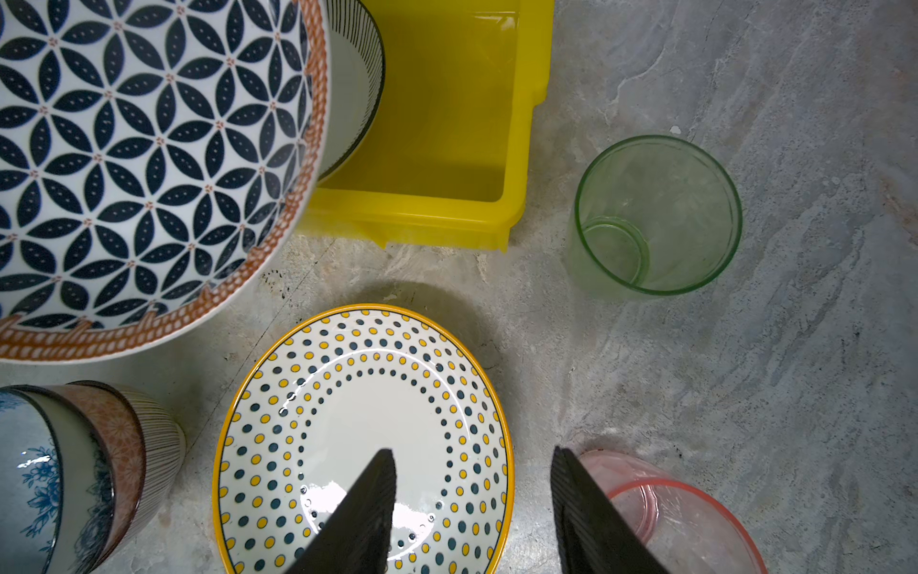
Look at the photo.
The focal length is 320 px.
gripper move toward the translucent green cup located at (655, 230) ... 140 mm right, 11 mm up, 171 mm forward
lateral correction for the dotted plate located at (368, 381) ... Left
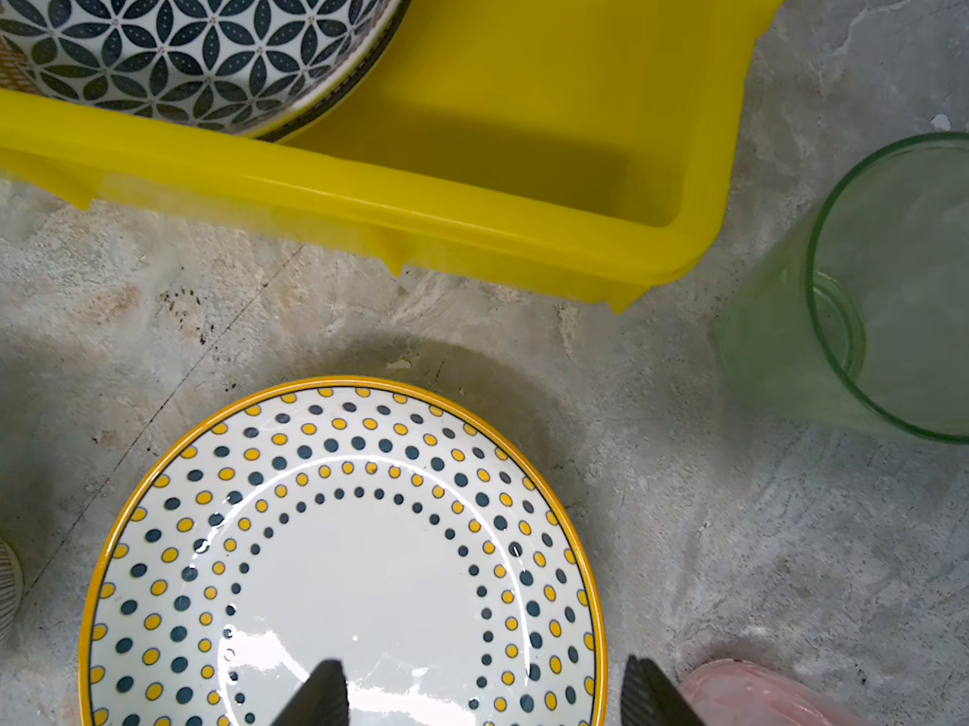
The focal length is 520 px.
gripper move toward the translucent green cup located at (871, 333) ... 172 mm right, 8 mm up, 149 mm forward
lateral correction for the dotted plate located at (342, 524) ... Left
